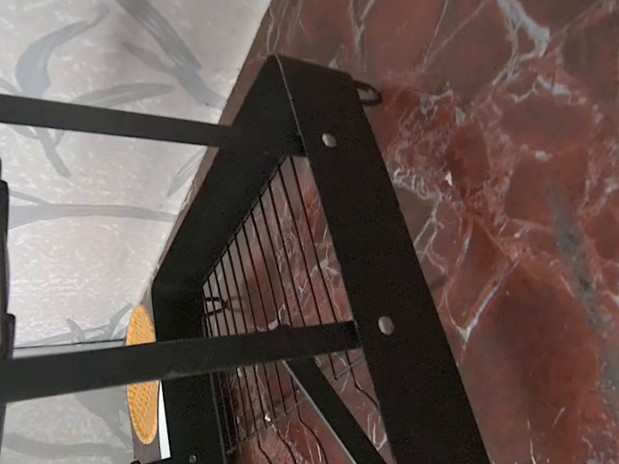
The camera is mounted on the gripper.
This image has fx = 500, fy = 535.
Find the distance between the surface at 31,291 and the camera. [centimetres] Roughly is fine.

Approx. 76 cm

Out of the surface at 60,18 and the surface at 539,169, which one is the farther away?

The surface at 60,18

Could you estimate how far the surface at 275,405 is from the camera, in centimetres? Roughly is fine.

Approx. 41 cm

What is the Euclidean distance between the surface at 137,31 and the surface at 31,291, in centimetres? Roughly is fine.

Approx. 46 cm

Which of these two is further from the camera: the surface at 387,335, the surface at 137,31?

The surface at 137,31

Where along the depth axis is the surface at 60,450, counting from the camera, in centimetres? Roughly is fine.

Approx. 86 cm

